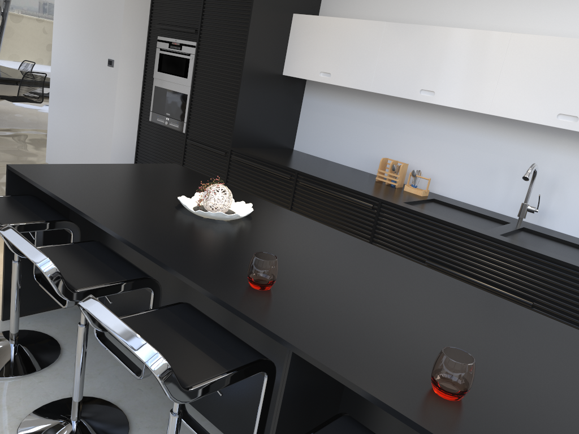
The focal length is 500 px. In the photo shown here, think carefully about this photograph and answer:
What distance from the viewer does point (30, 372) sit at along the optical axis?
7.54 ft

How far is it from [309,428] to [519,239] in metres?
2.06

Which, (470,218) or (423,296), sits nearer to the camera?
(423,296)

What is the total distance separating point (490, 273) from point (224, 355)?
2.03 metres

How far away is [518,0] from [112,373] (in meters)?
3.45

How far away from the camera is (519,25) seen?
3.45m

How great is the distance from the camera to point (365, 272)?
193 centimetres

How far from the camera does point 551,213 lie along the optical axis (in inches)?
134

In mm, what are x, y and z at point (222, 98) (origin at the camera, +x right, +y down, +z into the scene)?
(-573, -1013, 4290)

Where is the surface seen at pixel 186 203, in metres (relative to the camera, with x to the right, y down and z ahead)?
(-0.48, -0.06, 2.34)

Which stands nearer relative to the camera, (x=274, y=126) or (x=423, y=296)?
(x=423, y=296)

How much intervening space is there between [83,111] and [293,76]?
2427 millimetres

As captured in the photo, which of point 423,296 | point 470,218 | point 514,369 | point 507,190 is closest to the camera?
point 514,369

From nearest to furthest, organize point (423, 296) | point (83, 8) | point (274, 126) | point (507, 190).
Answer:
point (423, 296), point (507, 190), point (274, 126), point (83, 8)

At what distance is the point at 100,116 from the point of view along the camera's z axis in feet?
16.7

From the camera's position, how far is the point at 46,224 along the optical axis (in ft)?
7.00

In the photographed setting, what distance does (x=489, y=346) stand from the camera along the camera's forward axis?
1.51 meters

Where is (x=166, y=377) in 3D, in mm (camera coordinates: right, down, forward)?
(-284, 370, 1158)

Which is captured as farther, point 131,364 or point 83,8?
point 83,8

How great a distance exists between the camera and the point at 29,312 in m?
2.77

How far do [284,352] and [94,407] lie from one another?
3.07 feet

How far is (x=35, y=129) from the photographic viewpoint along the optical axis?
26.0 feet

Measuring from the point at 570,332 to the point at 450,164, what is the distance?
228 centimetres
